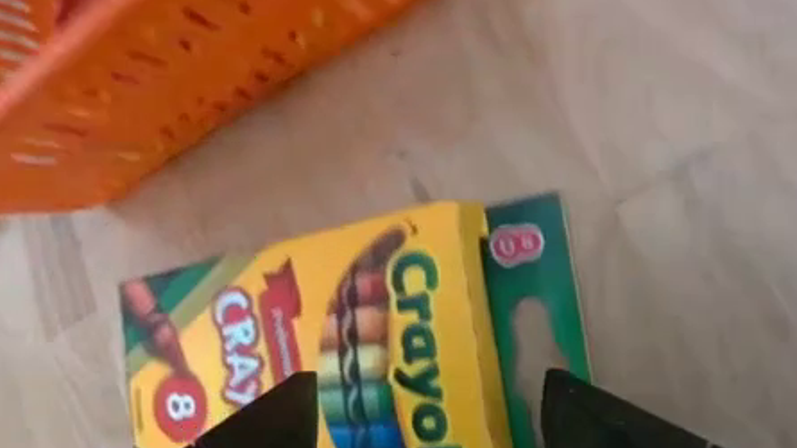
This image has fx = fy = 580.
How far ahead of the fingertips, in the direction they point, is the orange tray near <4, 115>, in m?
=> 0.017
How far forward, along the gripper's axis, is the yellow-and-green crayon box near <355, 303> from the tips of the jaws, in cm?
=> 1.8
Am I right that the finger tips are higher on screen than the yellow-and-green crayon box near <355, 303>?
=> no
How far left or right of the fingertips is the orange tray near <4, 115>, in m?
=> left 0.079
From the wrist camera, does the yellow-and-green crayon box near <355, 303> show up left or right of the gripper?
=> left
